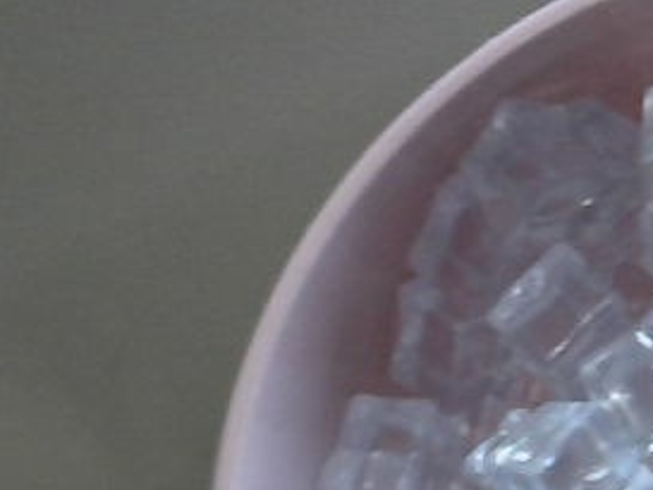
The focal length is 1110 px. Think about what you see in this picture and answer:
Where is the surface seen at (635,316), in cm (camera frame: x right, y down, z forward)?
(6.1, 1.4, 21.3)

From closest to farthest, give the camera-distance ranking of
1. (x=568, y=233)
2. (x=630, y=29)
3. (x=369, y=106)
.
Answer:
(x=630, y=29), (x=568, y=233), (x=369, y=106)

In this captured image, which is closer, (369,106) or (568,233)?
(568,233)

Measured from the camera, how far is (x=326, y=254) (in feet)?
0.585

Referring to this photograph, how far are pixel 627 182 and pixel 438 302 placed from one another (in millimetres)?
45

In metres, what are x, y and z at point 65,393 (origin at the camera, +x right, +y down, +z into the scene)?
(-0.065, 0.037, 0.283)

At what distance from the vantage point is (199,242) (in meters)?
0.278

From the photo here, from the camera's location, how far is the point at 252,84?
27.6 centimetres

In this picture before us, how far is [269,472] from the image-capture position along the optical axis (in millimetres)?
192

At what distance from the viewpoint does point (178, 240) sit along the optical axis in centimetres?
27.9

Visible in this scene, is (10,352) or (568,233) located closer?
(568,233)

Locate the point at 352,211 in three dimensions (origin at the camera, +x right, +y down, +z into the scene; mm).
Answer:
(4, -5, 177)

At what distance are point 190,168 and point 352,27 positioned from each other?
2.10 inches

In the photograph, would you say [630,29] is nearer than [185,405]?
Yes

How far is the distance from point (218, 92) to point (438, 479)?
112 millimetres

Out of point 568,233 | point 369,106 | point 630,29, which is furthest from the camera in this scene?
point 369,106

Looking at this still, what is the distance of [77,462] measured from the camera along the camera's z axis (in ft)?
0.928

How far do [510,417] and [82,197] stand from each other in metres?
0.123

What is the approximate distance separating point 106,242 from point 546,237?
0.389 ft

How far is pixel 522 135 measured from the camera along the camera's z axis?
0.203 meters

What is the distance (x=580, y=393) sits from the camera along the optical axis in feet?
0.708

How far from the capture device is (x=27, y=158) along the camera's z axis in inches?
11.10

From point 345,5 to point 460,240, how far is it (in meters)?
0.083
